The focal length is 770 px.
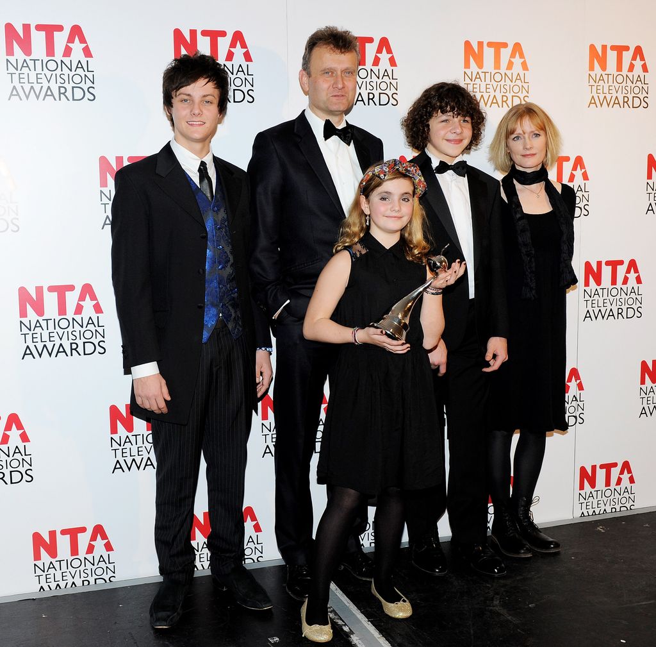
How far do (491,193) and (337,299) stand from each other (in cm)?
97

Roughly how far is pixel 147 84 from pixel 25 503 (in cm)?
180

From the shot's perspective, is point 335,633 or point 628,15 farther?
point 628,15

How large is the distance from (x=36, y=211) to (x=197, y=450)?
1.19 m

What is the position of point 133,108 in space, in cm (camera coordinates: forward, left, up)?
(315, 80, 89)

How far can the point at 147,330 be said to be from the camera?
8.77ft

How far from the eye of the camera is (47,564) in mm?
3225

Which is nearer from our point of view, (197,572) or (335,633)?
(335,633)

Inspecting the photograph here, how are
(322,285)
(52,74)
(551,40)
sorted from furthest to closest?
(551,40), (52,74), (322,285)

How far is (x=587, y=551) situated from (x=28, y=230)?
281cm

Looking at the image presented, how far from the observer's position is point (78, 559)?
3.26 m

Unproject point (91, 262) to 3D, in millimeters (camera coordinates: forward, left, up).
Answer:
(3176, 981, 252)

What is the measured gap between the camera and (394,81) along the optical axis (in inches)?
137

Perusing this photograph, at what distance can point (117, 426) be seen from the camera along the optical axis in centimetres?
326

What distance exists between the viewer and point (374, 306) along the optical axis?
8.53 feet

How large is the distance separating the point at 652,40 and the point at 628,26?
0.53 ft

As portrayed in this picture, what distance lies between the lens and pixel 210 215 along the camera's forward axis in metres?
2.78

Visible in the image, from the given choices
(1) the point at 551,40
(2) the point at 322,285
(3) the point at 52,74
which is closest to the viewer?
(2) the point at 322,285

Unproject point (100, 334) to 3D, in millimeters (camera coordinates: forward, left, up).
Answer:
(3213, 953, -46)

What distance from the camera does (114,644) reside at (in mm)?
2729

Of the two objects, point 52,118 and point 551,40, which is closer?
point 52,118

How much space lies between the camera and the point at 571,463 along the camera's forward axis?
3.93 m

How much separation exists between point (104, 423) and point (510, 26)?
8.54ft
